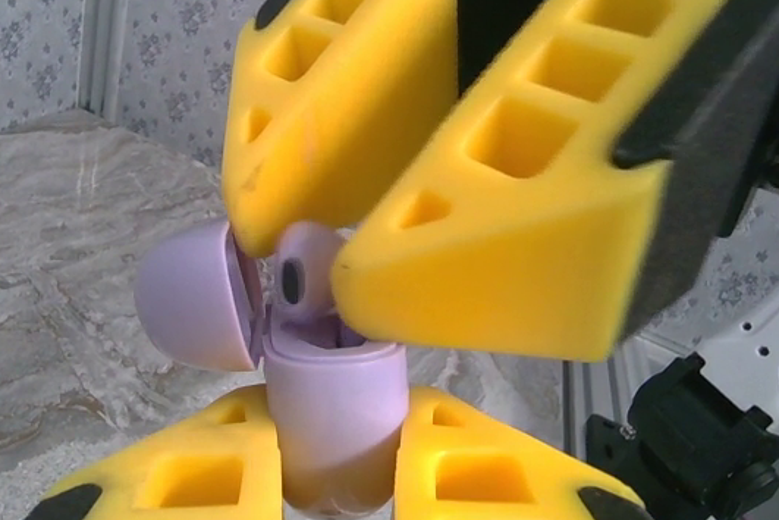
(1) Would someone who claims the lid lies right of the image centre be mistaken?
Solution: yes
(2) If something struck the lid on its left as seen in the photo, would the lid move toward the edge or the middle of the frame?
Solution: the middle
